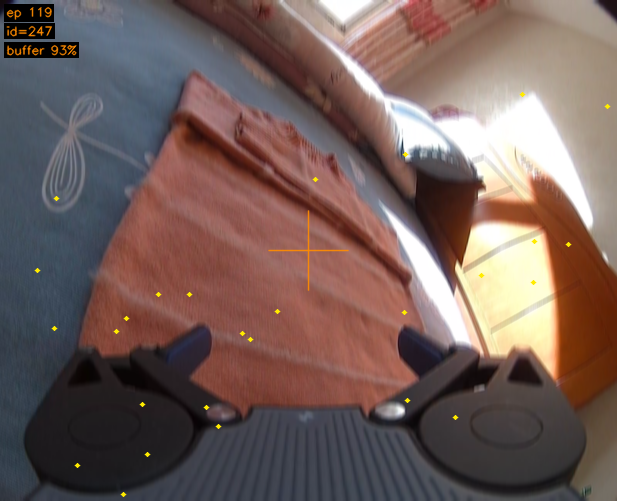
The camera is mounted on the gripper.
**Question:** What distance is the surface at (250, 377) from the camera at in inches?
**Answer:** Roughly 7.1 inches.

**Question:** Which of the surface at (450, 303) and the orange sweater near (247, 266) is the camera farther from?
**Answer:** The surface at (450, 303).

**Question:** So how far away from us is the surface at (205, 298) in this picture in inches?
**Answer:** Roughly 7.5 inches.

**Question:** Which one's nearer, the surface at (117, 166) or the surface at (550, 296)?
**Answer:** The surface at (117, 166).

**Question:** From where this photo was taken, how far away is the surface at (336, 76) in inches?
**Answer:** Roughly 31.1 inches.

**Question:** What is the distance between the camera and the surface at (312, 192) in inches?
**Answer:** Roughly 15.3 inches.

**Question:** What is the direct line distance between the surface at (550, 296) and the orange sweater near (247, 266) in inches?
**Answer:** Roughly 37.9 inches.

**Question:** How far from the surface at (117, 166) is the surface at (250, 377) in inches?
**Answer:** Roughly 7.4 inches.

